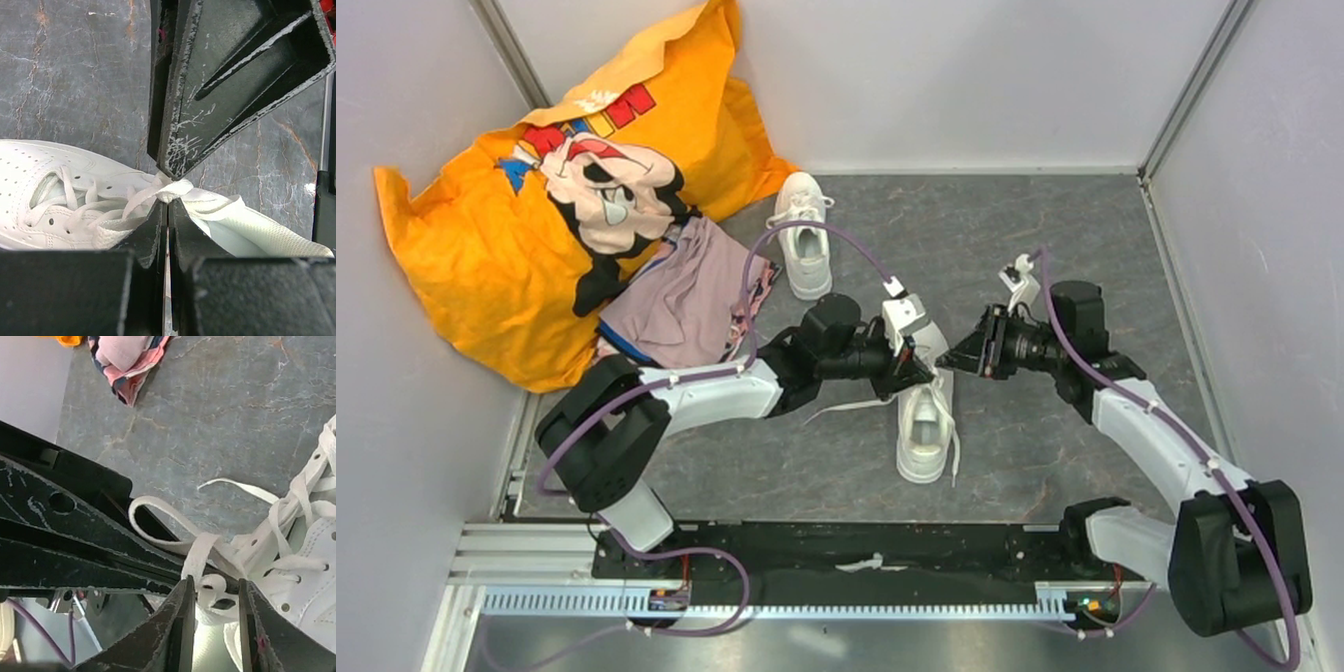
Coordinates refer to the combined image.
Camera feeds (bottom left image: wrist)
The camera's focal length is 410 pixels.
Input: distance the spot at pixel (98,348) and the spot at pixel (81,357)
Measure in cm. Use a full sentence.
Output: Measured point to point, the spot at pixel (98,348) and the spot at pixel (81,357) are 18.3 cm apart.
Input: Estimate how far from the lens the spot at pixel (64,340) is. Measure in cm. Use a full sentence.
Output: From the look of it, the spot at pixel (64,340) is 67.8 cm from the camera.
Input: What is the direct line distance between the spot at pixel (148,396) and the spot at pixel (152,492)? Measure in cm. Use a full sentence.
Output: A straight line from the spot at pixel (148,396) to the spot at pixel (152,492) would be 11.5 cm long.
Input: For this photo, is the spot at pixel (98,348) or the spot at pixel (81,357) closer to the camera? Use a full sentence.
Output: Of the spot at pixel (98,348) and the spot at pixel (81,357), the lower depth value goes to the spot at pixel (98,348).
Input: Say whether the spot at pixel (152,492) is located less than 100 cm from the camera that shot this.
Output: Yes.
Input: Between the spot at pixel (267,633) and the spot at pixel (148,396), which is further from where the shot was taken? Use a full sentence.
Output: Seen from the camera, of the spot at pixel (148,396) and the spot at pixel (267,633) the further one is the spot at pixel (148,396).
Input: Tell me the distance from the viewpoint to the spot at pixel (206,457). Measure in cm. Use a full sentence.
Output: Relative to the camera, the spot at pixel (206,457) sits at a depth of 39.0 cm.
